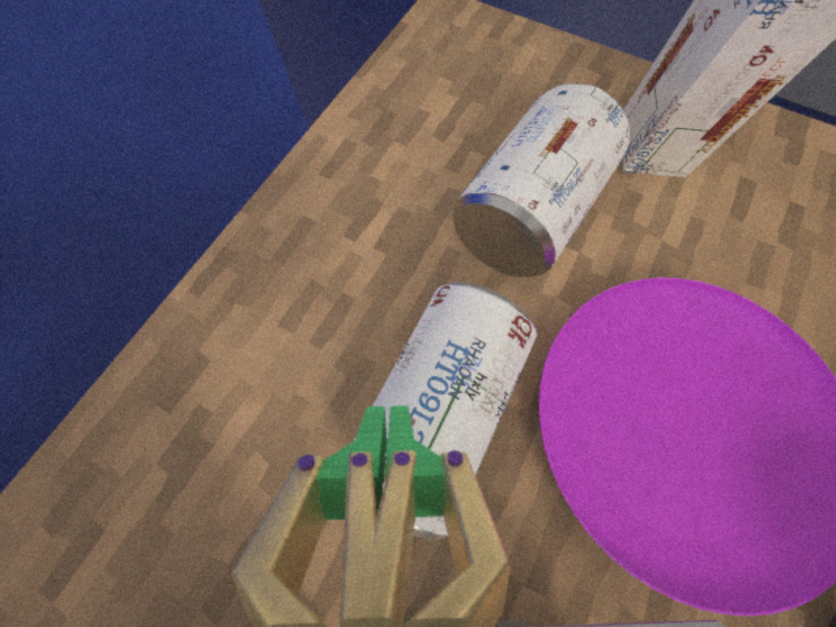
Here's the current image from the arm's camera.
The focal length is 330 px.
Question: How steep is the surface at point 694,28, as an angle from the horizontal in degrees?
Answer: Roughly 90 degrees

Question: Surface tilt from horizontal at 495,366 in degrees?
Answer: Roughly 29 degrees

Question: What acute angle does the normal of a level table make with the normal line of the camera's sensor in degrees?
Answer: Roughly 18 degrees

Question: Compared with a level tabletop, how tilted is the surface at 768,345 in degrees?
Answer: Roughly 25 degrees

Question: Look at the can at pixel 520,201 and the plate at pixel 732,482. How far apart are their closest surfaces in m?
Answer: Roughly 0.03 m

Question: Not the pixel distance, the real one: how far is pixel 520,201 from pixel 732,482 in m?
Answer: Roughly 0.21 m

